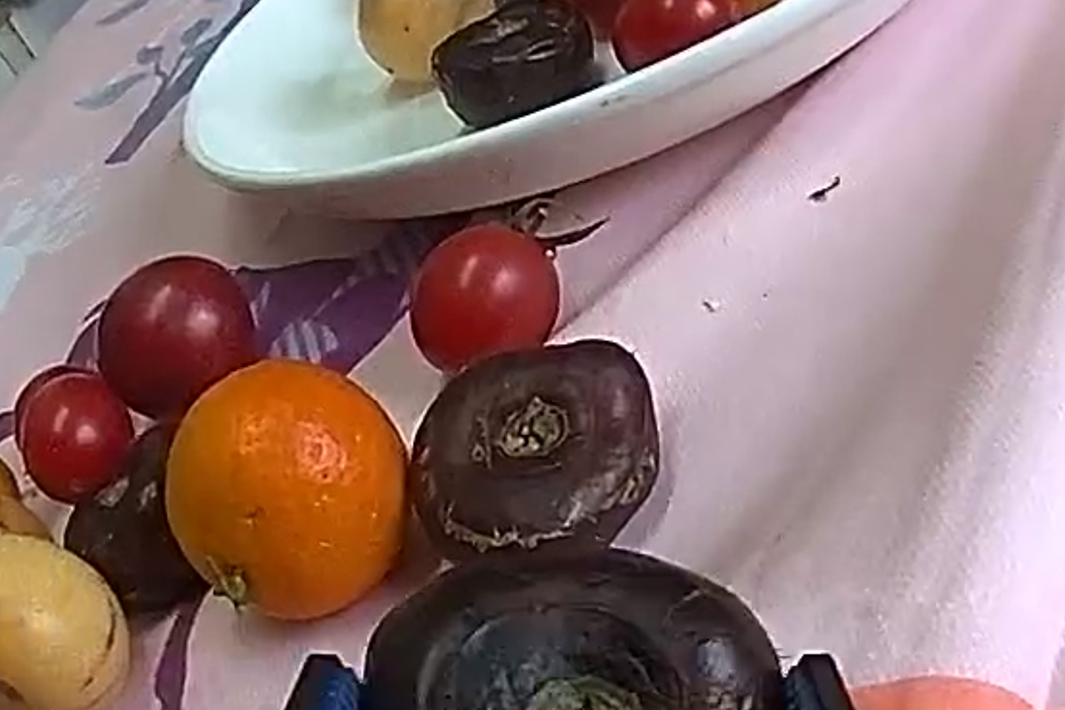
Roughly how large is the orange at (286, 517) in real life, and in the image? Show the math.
True span ≈ 4.4 cm
Edge pixels: (286, 360), (286, 618)
Apparent span = 618 − 360 = 258 px
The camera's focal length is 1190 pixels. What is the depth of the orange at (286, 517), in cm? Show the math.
Depth = focal length × true span / apparent span = 1190 × 4.4 / 258 = 20.3 cm
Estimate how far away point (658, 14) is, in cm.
26.4
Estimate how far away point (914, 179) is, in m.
0.231
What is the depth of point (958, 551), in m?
0.152
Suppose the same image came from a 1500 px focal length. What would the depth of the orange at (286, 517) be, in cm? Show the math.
Depth = focal length × true span / apparent span = 1500 × 4.4 / 258 = 25.6 cm
